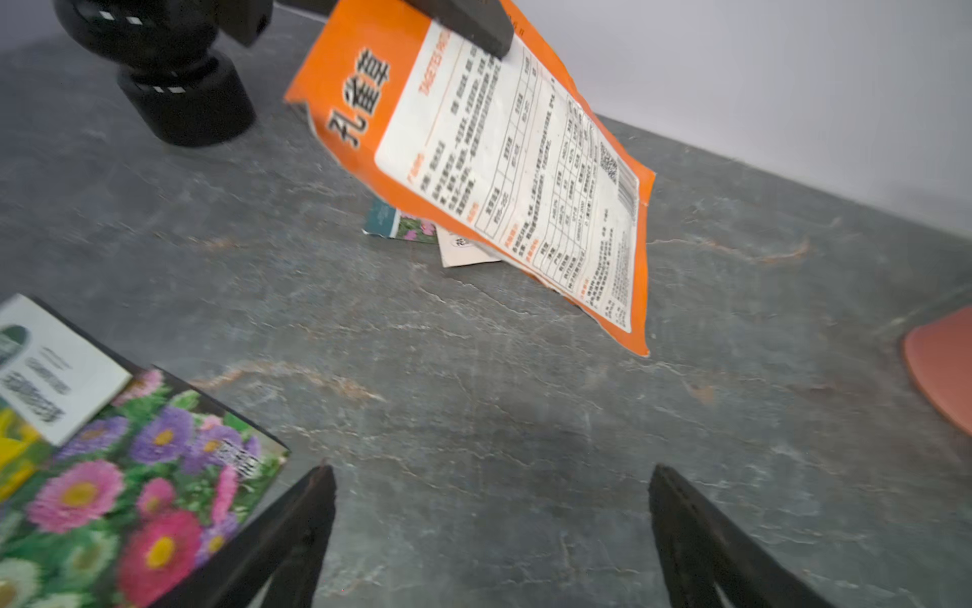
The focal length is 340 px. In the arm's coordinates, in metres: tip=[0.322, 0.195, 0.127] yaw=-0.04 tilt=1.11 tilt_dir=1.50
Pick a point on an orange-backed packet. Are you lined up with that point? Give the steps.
Orange-backed packet: pixel (474, 138)
Going straight down, the gripper lands at: (476, 529)
Offset right in the image ≈ -0.009 m
Offset up in the image ≈ 0.096 m
Image right, in the arm's axes = (cos(yaw), sin(yaw)) = (cos(-0.04), sin(-0.04)) = (0.999, -0.040)
Image up, in the arm's axes = (-sin(yaw), cos(yaw)) = (0.040, 0.999)
Move = offset right × image right + offset up × image up = -0.009 × (0.999, -0.040) + 0.096 × (0.040, 0.999) = (-0.005, 0.096) m
Target = tip + move = (0.322, 0.195) + (-0.005, 0.096) = (0.317, 0.291) m
Distance to move = √((-0.005)² + 0.096²) = 0.096 m
Lined up (within 0.02 m)? 0.096 ≥ 0.02, so no
